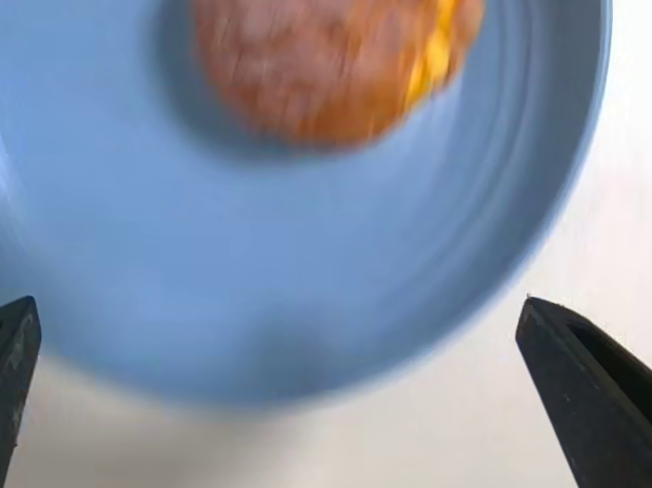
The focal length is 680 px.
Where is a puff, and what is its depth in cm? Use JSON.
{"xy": [324, 45], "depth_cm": 15.8}
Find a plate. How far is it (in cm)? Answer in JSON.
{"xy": [103, 266], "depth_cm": 22.1}
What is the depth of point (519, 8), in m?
0.192
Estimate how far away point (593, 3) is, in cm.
17.9
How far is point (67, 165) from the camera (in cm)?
22.1
